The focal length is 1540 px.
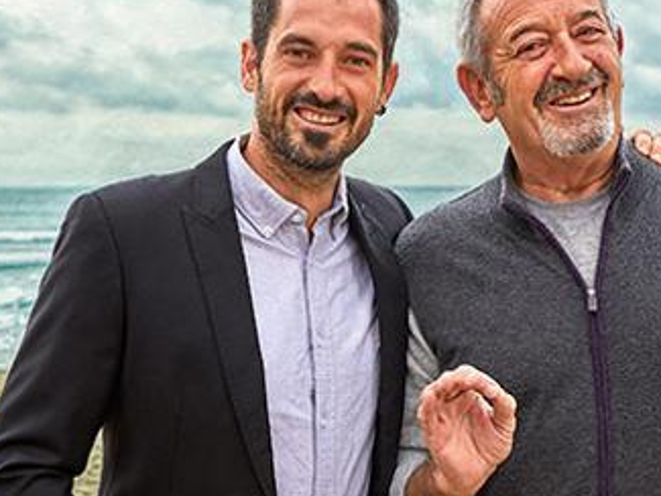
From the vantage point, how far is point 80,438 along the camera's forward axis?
80.9 inches

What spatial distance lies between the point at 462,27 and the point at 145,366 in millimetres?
782

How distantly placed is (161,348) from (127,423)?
0.38 ft

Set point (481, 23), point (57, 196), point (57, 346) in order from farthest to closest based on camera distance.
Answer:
point (57, 196), point (481, 23), point (57, 346)

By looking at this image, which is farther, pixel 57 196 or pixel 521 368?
pixel 57 196

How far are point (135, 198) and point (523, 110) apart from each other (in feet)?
1.97

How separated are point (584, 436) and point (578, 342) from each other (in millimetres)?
132

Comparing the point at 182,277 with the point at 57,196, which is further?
the point at 57,196

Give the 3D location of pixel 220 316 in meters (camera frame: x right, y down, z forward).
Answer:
(-0.15, 0.09, 2.11)

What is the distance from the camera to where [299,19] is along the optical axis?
2259 mm

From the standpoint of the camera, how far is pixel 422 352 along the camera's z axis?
2.28 metres

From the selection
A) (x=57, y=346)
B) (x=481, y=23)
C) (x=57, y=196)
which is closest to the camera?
(x=57, y=346)

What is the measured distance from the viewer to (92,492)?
28.7 ft

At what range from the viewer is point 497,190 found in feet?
7.74

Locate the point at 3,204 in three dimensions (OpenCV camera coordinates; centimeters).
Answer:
(-796, -106, 3735)

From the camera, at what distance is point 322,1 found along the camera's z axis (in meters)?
2.25

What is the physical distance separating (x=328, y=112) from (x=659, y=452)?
2.16 feet

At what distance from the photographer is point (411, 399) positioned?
226 cm

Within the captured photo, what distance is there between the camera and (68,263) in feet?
6.81

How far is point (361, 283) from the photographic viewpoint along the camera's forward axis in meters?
2.27

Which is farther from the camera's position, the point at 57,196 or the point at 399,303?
the point at 57,196

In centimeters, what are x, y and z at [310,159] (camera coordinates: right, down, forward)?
(-3, -12, 218)

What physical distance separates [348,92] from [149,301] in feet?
1.38
